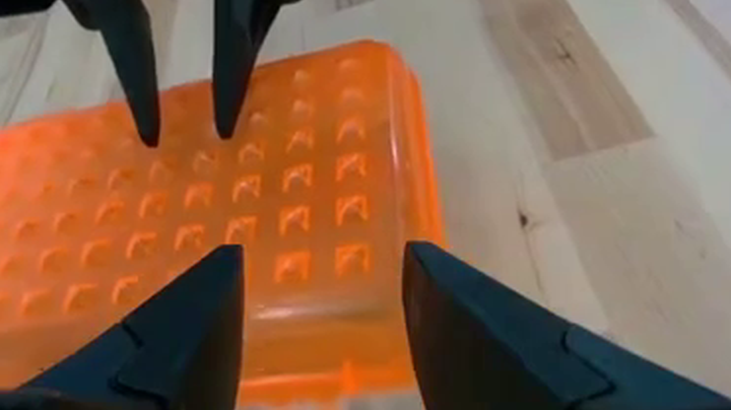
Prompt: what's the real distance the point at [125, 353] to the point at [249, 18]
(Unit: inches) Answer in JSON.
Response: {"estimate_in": 6.7}

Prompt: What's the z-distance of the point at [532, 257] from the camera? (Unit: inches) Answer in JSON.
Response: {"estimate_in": 9.4}

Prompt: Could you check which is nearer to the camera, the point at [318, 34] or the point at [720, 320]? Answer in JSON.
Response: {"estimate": "point at [720, 320]"}

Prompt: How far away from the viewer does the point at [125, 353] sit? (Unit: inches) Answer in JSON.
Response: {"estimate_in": 2.6}

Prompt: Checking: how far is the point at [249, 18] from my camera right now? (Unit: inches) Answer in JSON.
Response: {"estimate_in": 8.5}

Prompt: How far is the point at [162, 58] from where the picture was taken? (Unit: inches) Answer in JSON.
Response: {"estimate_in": 15.3}

